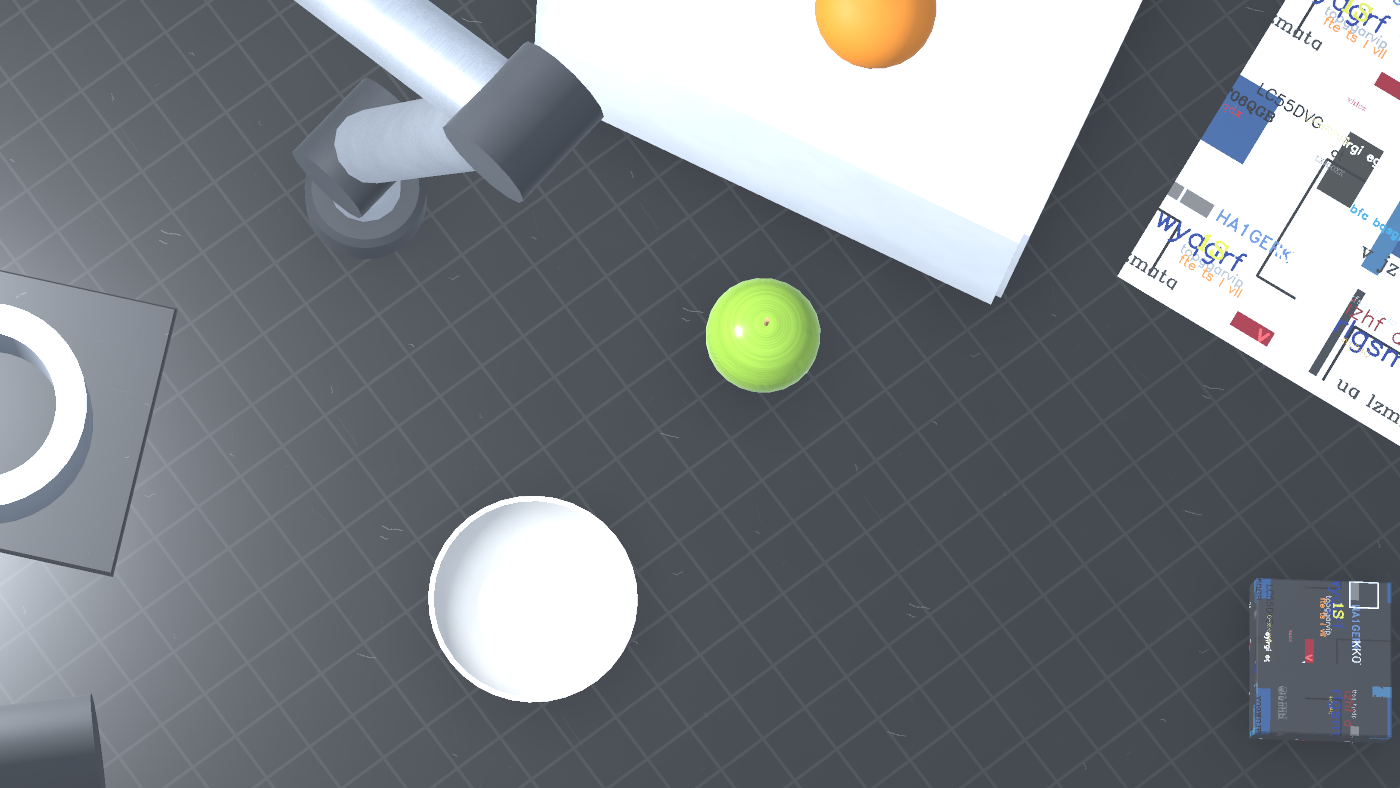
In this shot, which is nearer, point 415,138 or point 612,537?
point 415,138

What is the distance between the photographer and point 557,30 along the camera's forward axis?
2.79 meters

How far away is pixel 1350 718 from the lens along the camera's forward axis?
2.85 metres

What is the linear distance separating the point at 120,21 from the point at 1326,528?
75.5cm

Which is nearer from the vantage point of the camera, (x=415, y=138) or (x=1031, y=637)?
(x=415, y=138)

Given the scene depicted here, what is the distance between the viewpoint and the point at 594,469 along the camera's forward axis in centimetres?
288.8

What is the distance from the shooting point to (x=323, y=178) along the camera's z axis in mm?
2781

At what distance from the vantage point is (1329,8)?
2.96m

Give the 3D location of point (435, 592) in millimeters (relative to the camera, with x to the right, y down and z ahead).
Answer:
(-148, 111, 2835)

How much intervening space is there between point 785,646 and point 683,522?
92 mm

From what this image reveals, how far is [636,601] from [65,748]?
666mm

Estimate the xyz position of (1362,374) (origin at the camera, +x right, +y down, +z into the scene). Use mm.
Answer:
(383, -11, 2920)

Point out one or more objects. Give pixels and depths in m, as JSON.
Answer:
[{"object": "box", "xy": [1320, 660], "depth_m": 2.856}]

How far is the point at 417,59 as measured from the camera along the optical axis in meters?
2.45

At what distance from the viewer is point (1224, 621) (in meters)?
2.89

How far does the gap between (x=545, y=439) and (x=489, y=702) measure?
0.508 feet

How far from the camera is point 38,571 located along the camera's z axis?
2.86m
